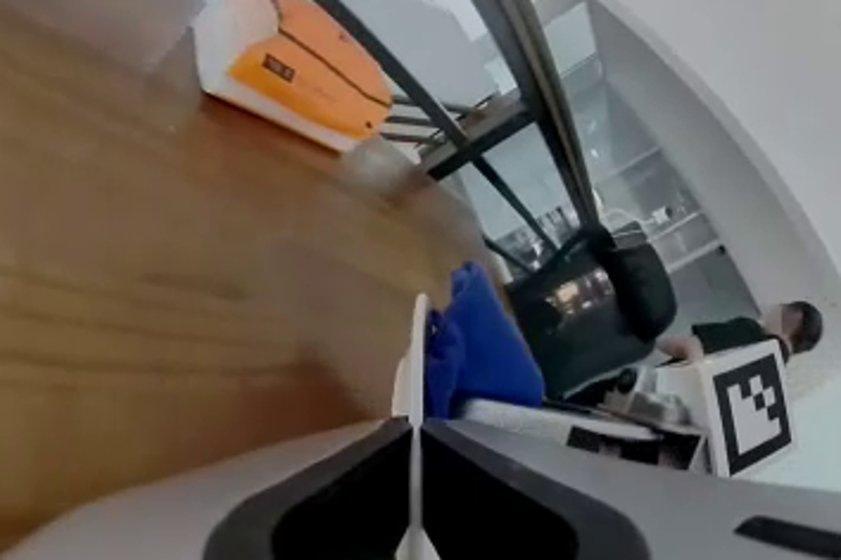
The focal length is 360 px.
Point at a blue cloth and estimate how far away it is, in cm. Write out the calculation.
Position in the image: (473, 347)
Endpoints: (467, 264), (484, 396)
Size in the image = √((484 − 467)² + (396 − 264)²) = 133 px
Actual size ≈ 6.7 cm
Depth = focal length × actual size / size in the image = 360 × 6.7 / 133 = 18.1 cm
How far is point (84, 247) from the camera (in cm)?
11.5
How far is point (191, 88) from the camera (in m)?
0.207
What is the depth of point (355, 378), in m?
0.215
